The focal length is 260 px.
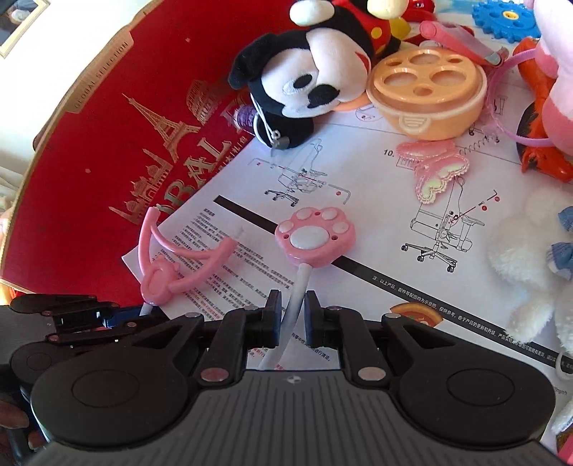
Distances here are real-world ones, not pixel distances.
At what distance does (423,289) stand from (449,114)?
0.405 ft

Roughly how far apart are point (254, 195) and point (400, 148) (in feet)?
0.492

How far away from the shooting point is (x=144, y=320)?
166 mm

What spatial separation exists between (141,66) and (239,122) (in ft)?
0.456

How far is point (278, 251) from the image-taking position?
226 millimetres

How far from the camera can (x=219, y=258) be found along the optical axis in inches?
7.98

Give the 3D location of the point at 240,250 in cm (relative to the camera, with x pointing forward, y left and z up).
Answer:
(24.5, 5.0, -1.6)

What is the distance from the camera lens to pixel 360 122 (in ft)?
0.799

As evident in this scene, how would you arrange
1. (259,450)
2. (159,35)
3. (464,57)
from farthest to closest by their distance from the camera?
(159,35) → (464,57) → (259,450)

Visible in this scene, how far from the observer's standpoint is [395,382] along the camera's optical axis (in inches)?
2.09

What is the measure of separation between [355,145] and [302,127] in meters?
0.057

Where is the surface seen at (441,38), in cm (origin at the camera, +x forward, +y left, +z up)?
(15.6, -12.5, 16.6)

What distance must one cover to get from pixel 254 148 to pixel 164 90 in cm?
12.8

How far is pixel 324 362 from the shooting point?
0.531 feet

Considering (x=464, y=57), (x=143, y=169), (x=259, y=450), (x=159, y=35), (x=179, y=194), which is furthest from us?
(x=179, y=194)

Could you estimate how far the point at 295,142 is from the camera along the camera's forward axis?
0.854 ft

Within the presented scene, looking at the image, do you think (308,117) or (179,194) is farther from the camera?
(179,194)

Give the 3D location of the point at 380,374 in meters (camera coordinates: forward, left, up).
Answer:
(0.056, -0.021, -0.034)

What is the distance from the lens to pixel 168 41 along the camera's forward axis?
0.633 feet

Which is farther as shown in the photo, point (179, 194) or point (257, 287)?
point (179, 194)

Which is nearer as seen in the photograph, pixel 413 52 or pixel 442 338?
pixel 442 338

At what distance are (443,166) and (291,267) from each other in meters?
0.143

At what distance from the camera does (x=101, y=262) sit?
0.246 meters
